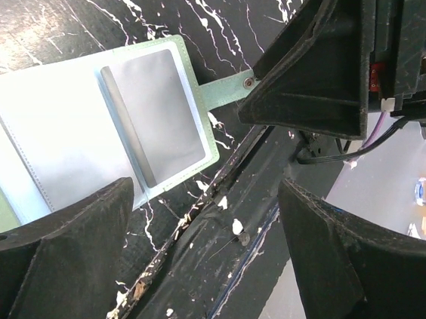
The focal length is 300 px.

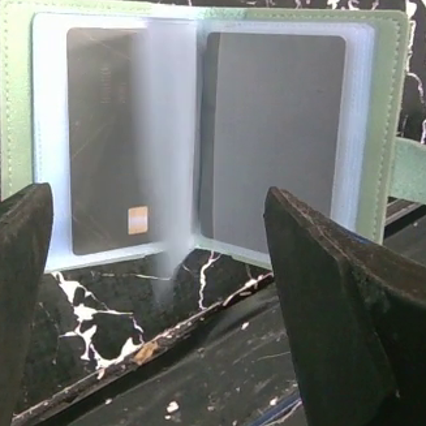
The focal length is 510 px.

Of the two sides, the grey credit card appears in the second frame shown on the left.
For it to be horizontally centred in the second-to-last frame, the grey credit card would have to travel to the right.
